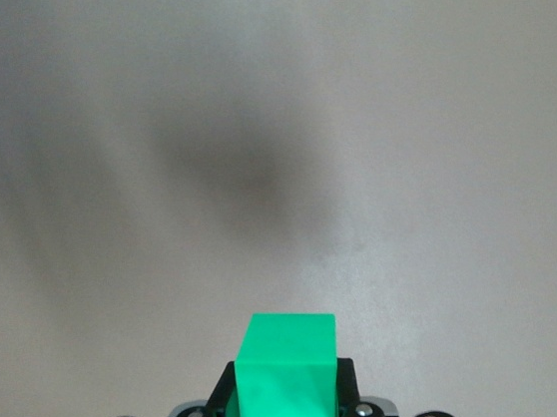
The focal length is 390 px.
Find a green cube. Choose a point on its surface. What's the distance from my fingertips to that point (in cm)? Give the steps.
Where the fingertips would meet: pixel (289, 379), depth ≈ 16.4 cm
Green cube: pixel (286, 359), depth ≈ 12.9 cm
Ahead = object depth - fingertip depth = 12.9 - 16.4 = -3.5 cm
Right of the fingertips ≈ 0.1 cm
Down from the fingertips ≈ -1.9 cm
Total distance = √(ahead² + right² + down²) = √((-3.5)² + 0.1² + (-1.9)²) = 4.0 cm
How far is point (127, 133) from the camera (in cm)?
31.0
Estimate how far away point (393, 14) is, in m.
0.30
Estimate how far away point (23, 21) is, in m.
0.30
